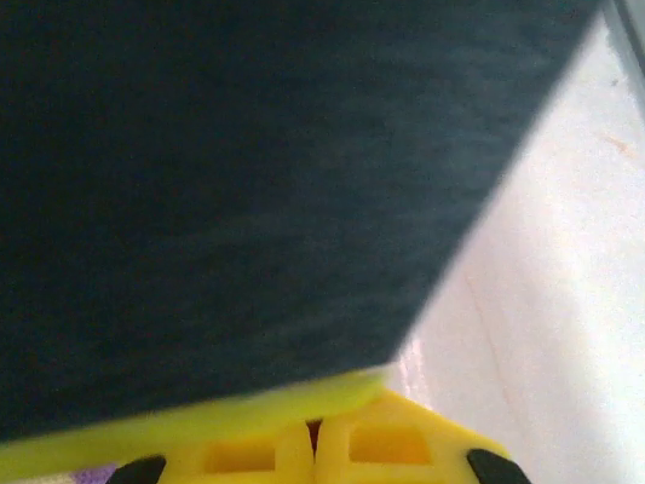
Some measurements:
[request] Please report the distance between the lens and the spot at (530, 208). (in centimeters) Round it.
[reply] 15 cm
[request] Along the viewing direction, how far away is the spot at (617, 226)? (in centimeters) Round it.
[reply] 16 cm
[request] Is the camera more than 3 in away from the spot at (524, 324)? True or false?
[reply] true
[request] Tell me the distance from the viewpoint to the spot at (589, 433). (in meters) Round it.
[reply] 0.14 m
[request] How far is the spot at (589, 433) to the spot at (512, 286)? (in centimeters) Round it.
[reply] 5 cm
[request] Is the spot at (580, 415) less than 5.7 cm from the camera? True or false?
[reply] false
